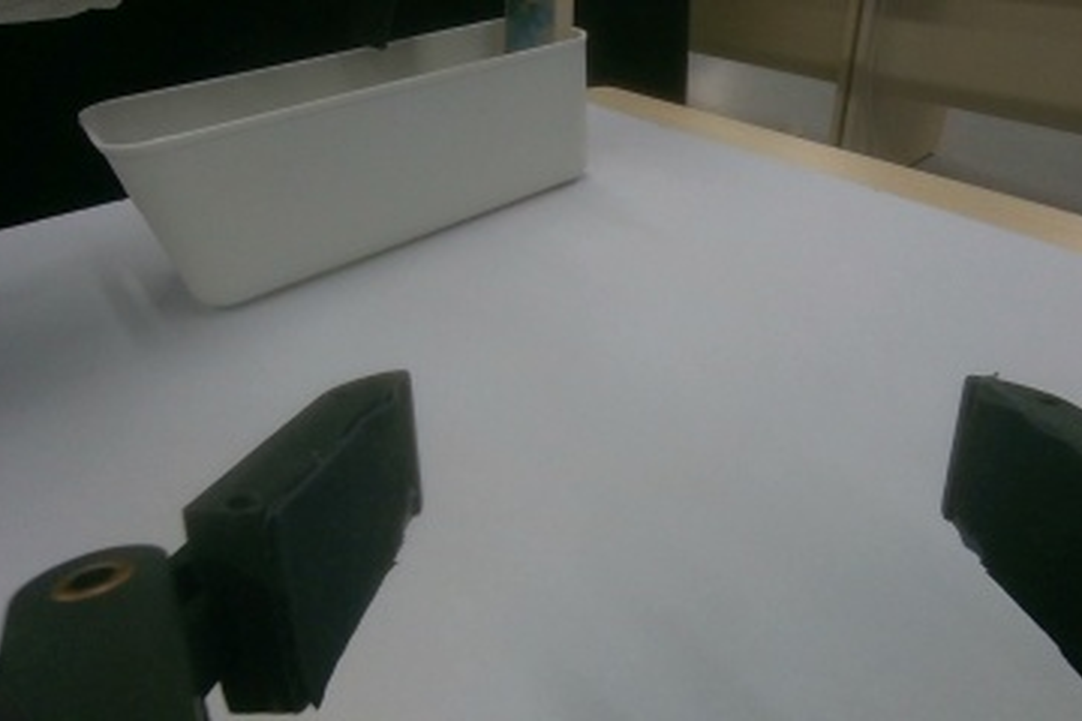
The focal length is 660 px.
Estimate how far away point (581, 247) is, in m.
0.392
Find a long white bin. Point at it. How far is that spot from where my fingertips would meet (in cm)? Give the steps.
Where the fingertips would meet: pixel (673, 398), depth ≈ 11.2 cm
Long white bin: pixel (362, 151), depth ≈ 35.7 cm
Forward = object depth − fingertip depth = 35.7 − 11.2 = 24.5 cm
Right of the fingertips ≈ -15.1 cm
Down from the fingertips ≈ -12.1 cm
Distance = √(forward² + right² + down²) = √(24.5² + (-15.1)² + (-12.1)²) = 31.2 cm
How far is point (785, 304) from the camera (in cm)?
33.4
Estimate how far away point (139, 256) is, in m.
0.412
